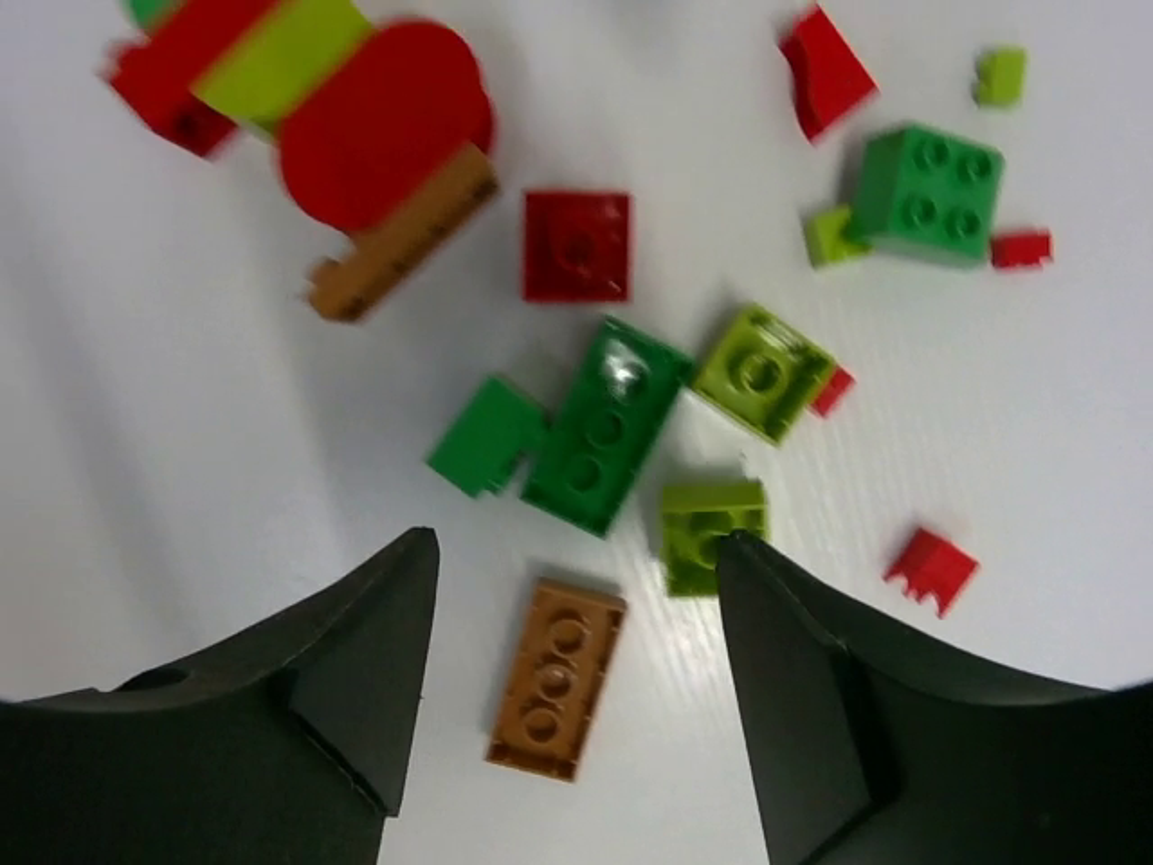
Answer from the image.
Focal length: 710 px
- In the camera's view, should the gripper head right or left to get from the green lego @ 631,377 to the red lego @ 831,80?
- Right
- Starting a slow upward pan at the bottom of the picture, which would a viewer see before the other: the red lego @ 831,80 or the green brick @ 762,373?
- The green brick
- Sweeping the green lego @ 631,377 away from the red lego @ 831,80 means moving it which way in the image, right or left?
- Left
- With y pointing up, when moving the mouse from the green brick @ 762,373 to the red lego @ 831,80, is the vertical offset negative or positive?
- Positive
